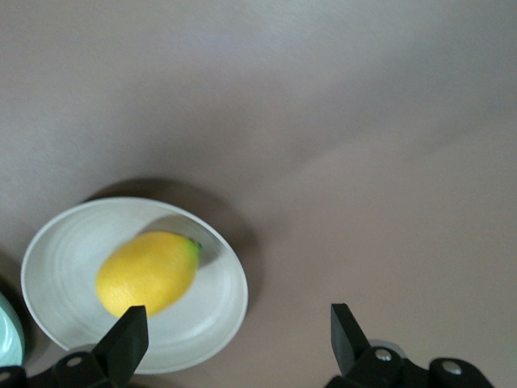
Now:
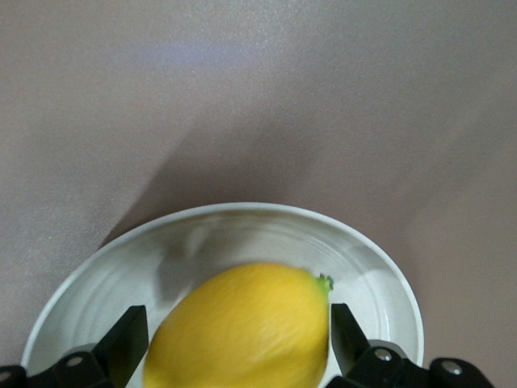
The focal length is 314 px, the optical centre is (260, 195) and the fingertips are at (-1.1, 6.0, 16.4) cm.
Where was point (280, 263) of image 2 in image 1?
[178, 233]
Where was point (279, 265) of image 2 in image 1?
[175, 234]
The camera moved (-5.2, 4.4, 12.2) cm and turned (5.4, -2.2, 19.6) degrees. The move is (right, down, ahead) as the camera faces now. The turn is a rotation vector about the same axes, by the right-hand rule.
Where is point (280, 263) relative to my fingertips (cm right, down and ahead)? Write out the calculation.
In image 1: (178, 233)
Lens distortion: small
Without the rotation = (178, 233) rotated by (-5.4, 2.2, -19.6) degrees = (212, 286)
Parallax in x = 212 - 280 = -68 px
Pixels from centre = 212 - 260 = -48 px
Depth = (focal length × move right - pixels from centre × move ahead) / parallax = (314 × (-5.2) - (-48) × 12.2) / (-68) = (-1632.8 - (-585.6)) / (-68) = -1047.2 / (-68) = 15.4 cm
Right of the camera = (x - centre x) × depth / focal length = (280 - 260) × 15.4 / 314 = 1.0 cm
Down from the camera = (y - centre y) × depth / focal length = (263 - 195) × 15.4 / 314 = 3.3 cm
Offset = (right, down, depth) - fingertips = (1.0, 3.3, 15.4) - (-1.1, 6.0, 16.4) = (2.1, -2.7, -1.0) cm
Between the fingers? no
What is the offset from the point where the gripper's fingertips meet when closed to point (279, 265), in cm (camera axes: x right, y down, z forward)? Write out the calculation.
In image 1: (175, 234)
Lens distortion: small
Without the rotation = (175, 234) rotated by (-5.4, 2.2, -19.6) degrees = (209, 288)
Parallax in x = 209 - 279 = -70 px
Pixels from centre = 209 - 260 = -51 px
Depth = (focal length × move right - pixels from centre × move ahead) / parallax = (314 × (-5.2) - (-51) × 12.2) / (-70) = (-1632.8 - (-622.2)) / (-70) = -1010.6 / (-70) = 14.4 cm
Right of the camera = (x - centre x) × depth / focal length = (279 - 260) × 14.4 / 314 = 0.9 cm
Down from the camera = (y - centre y) × depth / focal length = (265 - 195) × 14.4 / 314 = 3.2 cm
Offset = (right, down, depth) - fingertips = (0.9, 3.2, 14.4) - (-1.1, 6.0, 16.4) = (2.0, -2.8, -2.0) cm
Between the fingers? no
